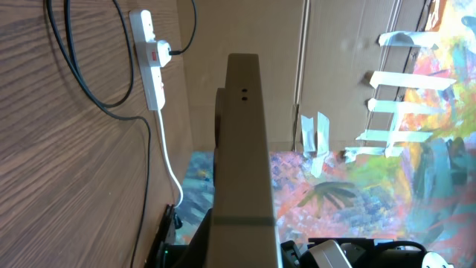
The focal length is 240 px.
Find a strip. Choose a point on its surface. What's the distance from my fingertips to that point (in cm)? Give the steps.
Where the fingertips would meet: pixel (236, 220), depth: about 9.5 cm
Strip: pixel (415, 81), depth: about 96.4 cm
Forward = object depth - fingertip depth = 96.4 - 9.5 = 86.9 cm
Right of the fingertips: about 71.3 cm
Down from the fingertips: about -24.7 cm
Distance = sqrt(forward^2 + right^2 + down^2) = sqrt(86.9^2 + 71.3^2 + (-24.7)^2) = 115.1 cm
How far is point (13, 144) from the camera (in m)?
0.223
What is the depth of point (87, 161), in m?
0.330
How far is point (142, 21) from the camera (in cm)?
46.0
